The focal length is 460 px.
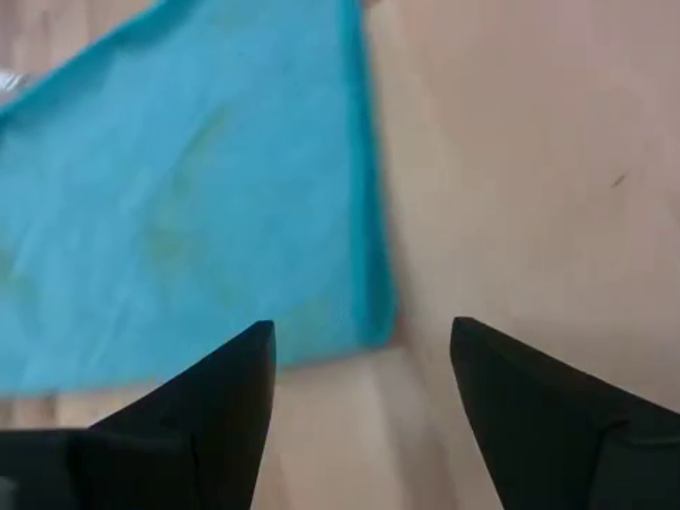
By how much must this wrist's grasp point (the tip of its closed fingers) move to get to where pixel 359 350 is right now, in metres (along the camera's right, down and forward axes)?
(0.001, 0.012, 0.043)

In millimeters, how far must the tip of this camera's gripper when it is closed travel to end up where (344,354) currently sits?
48

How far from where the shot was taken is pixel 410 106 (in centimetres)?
16.1

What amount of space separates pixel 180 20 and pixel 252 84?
6.9cm

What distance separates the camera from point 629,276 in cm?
12.0

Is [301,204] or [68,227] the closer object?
[301,204]

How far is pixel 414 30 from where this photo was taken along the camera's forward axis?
166 mm

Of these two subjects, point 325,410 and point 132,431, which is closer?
point 132,431

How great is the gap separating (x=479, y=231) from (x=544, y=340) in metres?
0.036

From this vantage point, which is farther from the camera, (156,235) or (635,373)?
(156,235)

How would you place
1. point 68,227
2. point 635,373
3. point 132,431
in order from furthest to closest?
point 68,227, point 635,373, point 132,431

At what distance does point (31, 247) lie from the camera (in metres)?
0.270

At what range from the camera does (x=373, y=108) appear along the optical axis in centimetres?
16.8

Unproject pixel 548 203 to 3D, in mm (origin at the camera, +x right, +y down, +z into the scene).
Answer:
(59, -15, 133)

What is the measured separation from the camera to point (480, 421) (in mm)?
91

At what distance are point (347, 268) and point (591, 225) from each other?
2.93 inches

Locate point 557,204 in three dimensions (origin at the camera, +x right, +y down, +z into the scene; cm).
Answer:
(6.1, -1.4, 13.2)

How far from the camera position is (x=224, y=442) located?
2.65 inches

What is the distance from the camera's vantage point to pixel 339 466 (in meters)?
0.149

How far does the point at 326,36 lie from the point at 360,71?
0.025 metres

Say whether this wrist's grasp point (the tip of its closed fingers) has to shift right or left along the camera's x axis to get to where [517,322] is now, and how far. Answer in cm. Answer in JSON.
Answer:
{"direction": "right", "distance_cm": 4.5}

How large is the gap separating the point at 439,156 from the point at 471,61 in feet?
0.108

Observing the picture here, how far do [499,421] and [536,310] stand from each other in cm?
5.4

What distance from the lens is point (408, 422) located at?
0.141m

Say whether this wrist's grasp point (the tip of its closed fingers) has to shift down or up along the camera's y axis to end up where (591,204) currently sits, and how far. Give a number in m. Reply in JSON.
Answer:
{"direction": "up", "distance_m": 0.034}

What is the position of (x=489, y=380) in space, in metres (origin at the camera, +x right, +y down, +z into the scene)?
(0.028, 0.024, 0.087)

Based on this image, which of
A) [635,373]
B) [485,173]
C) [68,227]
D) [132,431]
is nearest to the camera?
[132,431]
